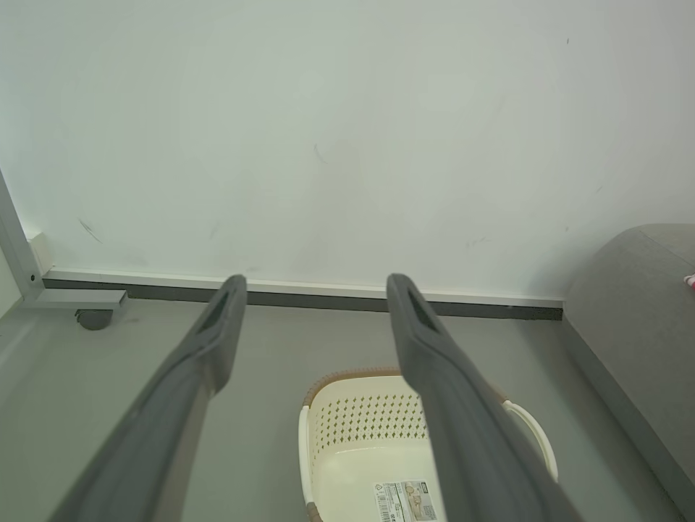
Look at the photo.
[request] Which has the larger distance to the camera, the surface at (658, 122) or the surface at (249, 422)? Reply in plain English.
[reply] When the surface at (658, 122) and the surface at (249, 422) are compared by camera distance, the farther is the surface at (658, 122).
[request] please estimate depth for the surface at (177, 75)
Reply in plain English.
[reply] The distance from the camera to the surface at (177, 75) is 55.4cm.
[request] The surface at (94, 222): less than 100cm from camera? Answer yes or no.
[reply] yes
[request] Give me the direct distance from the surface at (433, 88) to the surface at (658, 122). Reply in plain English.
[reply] Taking depth into account, the surface at (433, 88) and the surface at (658, 122) are 46.4cm apart.
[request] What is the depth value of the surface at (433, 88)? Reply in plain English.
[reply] Seen from the camera, the surface at (433, 88) lies at a depth of 62.6cm.
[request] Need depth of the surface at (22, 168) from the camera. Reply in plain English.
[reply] The z-distance from the camera to the surface at (22, 168) is 59.5cm.
